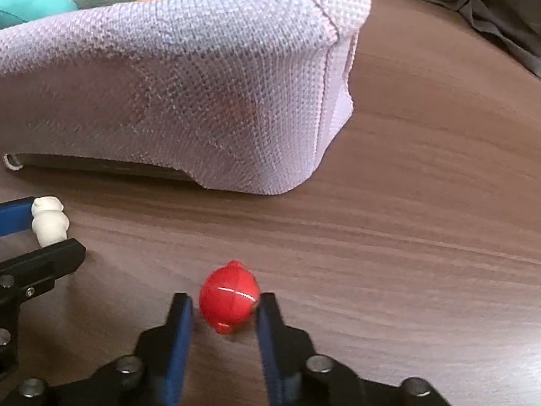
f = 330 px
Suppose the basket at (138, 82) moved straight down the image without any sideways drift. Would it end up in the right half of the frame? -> No.
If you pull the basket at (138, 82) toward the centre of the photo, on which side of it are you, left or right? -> Right.
